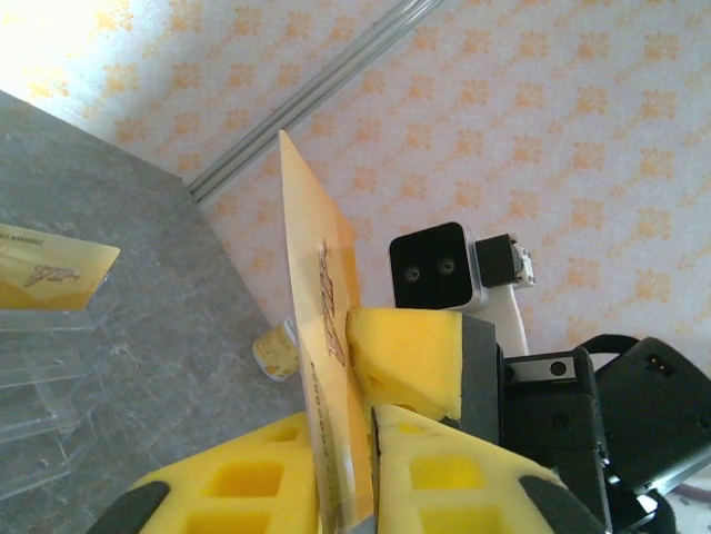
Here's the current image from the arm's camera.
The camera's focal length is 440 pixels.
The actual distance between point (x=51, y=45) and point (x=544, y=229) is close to 0.728 meters.
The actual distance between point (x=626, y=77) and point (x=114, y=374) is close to 0.826 meters.
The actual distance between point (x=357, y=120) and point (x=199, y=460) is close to 0.812 meters.
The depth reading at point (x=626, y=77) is 0.694 meters.
